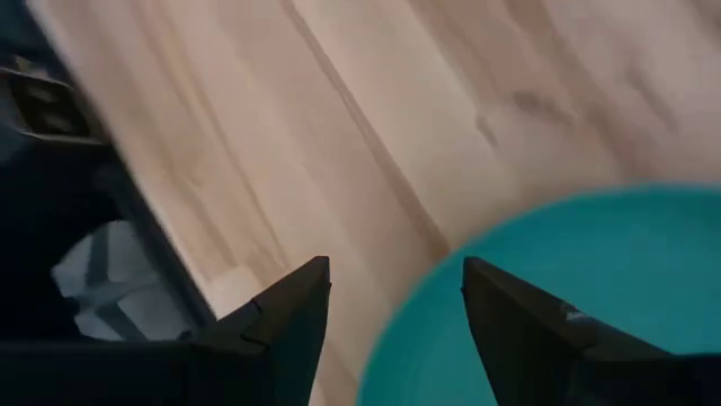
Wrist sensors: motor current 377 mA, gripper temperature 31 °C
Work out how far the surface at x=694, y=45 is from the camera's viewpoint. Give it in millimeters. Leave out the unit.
163
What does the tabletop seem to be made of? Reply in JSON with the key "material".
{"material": "wood"}
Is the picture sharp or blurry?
Rather blurry
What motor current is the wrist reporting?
377 mA
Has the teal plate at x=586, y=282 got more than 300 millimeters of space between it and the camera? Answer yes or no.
no
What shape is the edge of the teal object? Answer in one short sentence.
Its edge is a smooth, rounded curve.
